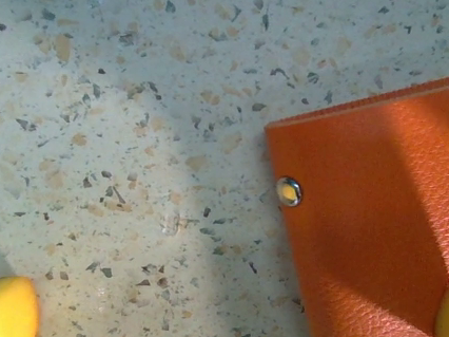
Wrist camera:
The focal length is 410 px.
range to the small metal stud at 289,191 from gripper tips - 3cm
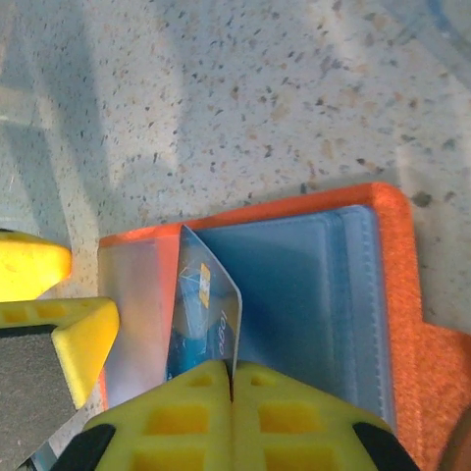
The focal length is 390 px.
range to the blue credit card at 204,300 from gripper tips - 3cm
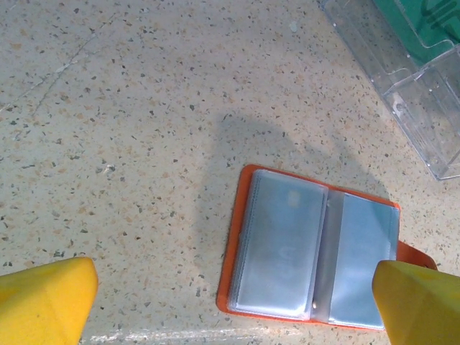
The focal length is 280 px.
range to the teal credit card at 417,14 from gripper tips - 27cm
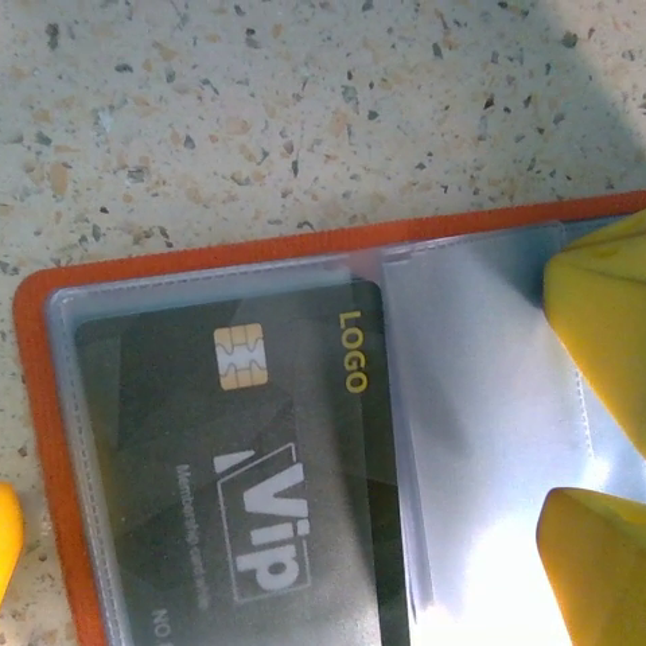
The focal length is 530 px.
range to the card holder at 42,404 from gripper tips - 5cm
